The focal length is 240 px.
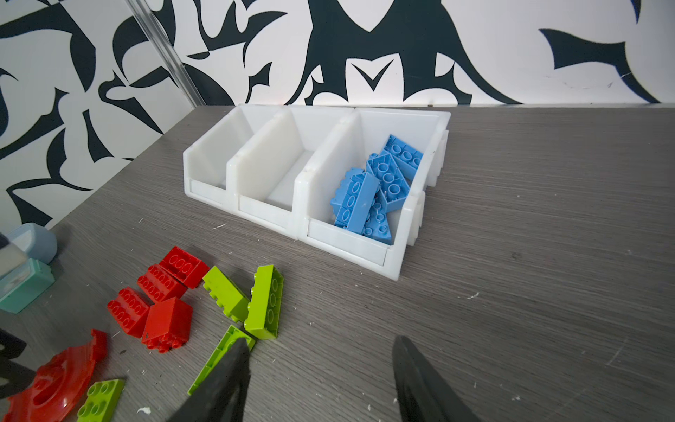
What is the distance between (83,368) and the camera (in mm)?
271

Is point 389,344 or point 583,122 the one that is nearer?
point 389,344

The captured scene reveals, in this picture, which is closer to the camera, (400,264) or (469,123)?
(400,264)

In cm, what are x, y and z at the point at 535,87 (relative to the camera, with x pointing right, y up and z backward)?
(33.8, 18.6, -37.6)

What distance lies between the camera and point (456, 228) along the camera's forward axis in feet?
0.877

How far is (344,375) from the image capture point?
0.210 metres

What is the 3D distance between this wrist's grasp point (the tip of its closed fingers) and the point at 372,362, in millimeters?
144

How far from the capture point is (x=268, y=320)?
242 mm

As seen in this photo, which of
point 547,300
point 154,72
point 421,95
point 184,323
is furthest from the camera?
point 154,72

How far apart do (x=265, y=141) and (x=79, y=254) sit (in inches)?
15.65

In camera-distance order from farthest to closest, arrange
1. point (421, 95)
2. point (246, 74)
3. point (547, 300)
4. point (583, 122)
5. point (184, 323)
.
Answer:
1. point (246, 74)
2. point (421, 95)
3. point (583, 122)
4. point (184, 323)
5. point (547, 300)

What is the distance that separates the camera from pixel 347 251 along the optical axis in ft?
0.809

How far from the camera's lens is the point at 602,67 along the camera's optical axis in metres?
0.330

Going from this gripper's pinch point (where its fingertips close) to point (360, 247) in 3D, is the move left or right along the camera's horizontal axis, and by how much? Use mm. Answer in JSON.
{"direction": "right", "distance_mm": 39}

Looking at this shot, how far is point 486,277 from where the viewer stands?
22.9 centimetres

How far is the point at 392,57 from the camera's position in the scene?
1.451ft

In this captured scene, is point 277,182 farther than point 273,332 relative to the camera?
Yes

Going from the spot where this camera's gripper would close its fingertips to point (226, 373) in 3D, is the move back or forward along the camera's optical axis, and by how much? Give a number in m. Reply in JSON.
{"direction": "back", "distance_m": 0.021}

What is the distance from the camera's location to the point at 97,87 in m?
0.586

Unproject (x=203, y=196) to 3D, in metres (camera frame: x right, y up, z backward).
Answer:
(-0.189, 0.023, -0.375)

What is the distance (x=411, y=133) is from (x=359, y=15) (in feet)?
0.882

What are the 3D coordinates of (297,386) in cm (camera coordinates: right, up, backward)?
(-2.3, -14.7, -21.4)

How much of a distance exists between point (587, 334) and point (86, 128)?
3.031 feet

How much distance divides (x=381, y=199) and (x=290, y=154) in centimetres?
19.6

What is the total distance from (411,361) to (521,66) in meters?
0.474

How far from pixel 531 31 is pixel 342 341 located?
1.534 ft

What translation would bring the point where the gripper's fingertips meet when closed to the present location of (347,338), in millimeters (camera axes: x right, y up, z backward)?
(25, -63, -133)
